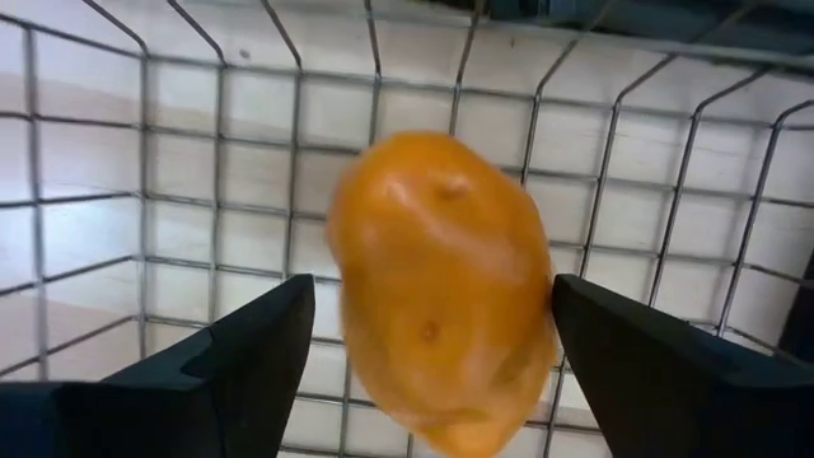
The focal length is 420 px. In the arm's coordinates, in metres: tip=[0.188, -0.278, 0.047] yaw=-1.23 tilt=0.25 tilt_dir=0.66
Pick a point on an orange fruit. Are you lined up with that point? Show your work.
Orange fruit: pixel (438, 286)
Where the gripper would land: (446, 296)
Error right in the picture: about -0.003 m
Error up in the picture: about 0.004 m
Picture right, in the arm's axes = (cos(yaw), sin(yaw)) = (cos(-1.23), sin(-1.23)) = (0.334, -0.942)
Picture up, in the arm's axes = (-sin(yaw), cos(yaw)) = (0.942, 0.334)
Move = error right * picture right + error up * picture up = -0.003 * (0.334, -0.942) + 0.004 * (0.942, 0.334) = (0.003, 0.004) m
Goal = tip + move = (0.188, -0.278) + (0.003, 0.004) = (0.191, -0.274) m
Length of the move = sqrt(0.003^2 + 0.004^2) = 0.005 m
Lined up (within 0.02 m)? 0.005 < 0.02, so yes
